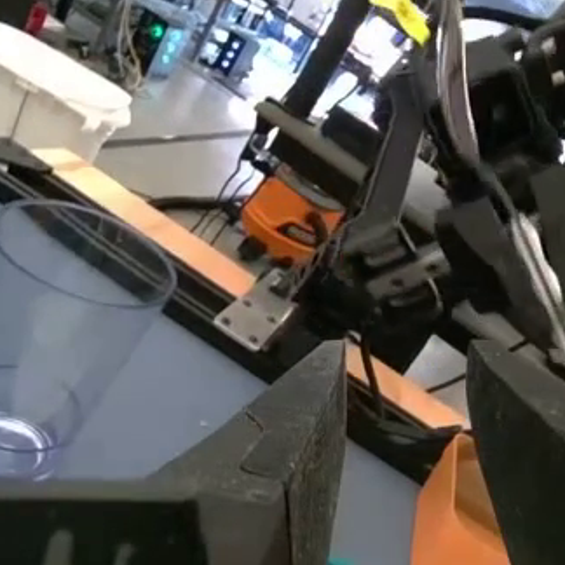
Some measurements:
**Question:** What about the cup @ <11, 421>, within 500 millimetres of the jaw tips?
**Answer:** Yes.

